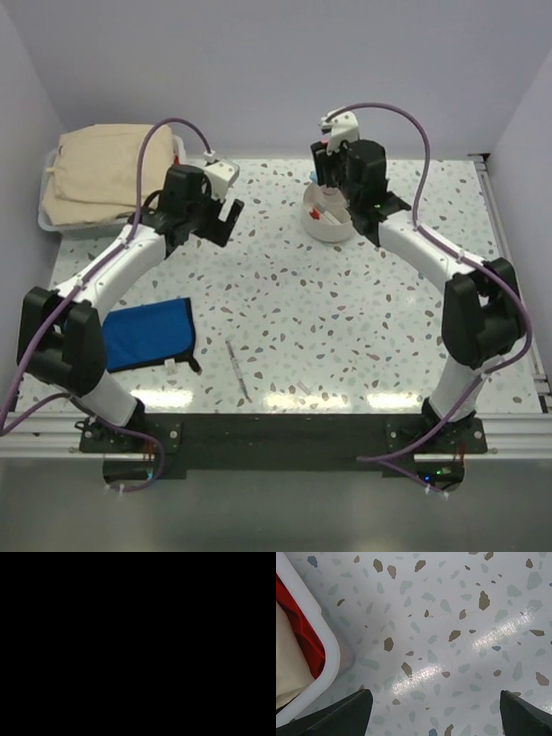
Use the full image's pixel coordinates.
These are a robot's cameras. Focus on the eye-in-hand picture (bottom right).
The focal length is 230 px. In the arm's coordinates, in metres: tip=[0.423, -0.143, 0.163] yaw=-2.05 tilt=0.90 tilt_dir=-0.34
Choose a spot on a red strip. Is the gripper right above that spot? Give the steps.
Red strip: pixel (301, 632)
Going straight down, the gripper lands at: (460, 681)
Gap right in the image ≈ -0.147 m
Gap up in the image ≈ 0.052 m
Image right, in the arm's axes = (cos(yaw), sin(yaw)) = (cos(-2.05), sin(-2.05)) = (-0.461, -0.887)
Image up, in the arm's axes = (-sin(yaw), cos(yaw)) = (0.887, -0.461)
Move = gap right · image right + gap up · image up = -0.147 · (-0.461, -0.887) + 0.052 · (0.887, -0.461) = (0.114, 0.106) m
New position = tip + move = (0.423, -0.143) + (0.114, 0.106) = (0.537, -0.037) m
Length of the move = √(0.114² + 0.106²) = 0.156 m
Lined up (within 0.02 m)? 0.156 ≥ 0.02, so no
